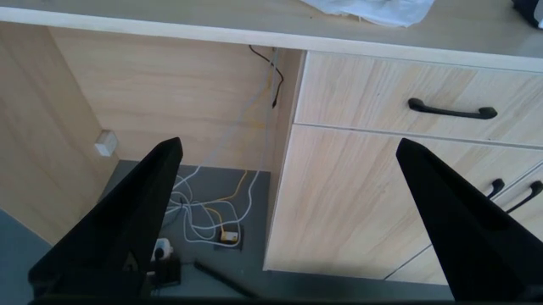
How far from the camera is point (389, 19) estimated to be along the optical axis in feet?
1.196

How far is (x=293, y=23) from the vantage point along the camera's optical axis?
14.17 inches

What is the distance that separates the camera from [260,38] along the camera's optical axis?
1.130ft

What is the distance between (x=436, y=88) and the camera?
15.53 inches

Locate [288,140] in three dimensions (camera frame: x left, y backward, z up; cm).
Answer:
(-2.4, -48.7, 3.1)

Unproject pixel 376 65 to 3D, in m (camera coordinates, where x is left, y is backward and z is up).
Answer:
(-0.131, -0.370, 0.121)

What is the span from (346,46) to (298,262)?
2.490ft

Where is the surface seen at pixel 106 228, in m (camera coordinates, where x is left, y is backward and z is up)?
(0.047, -0.079, -0.019)

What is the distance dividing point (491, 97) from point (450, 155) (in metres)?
0.126

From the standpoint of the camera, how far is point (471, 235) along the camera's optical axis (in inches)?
3.35

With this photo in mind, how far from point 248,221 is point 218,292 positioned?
285 mm

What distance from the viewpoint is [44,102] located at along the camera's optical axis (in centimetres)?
85.0

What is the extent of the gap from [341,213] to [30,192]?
91.9 cm

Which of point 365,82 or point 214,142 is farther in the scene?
point 214,142

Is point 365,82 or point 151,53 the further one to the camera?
point 151,53

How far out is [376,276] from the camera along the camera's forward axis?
1.013 m

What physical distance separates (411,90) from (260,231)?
0.882 m

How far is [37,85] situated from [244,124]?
0.642 metres

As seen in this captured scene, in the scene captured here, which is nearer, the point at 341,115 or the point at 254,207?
the point at 341,115

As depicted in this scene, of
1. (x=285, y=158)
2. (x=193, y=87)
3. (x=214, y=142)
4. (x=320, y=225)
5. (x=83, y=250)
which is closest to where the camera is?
(x=83, y=250)

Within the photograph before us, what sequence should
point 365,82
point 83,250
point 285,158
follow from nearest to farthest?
point 83,250 → point 365,82 → point 285,158

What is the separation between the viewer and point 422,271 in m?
0.947

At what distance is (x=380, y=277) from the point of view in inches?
40.16
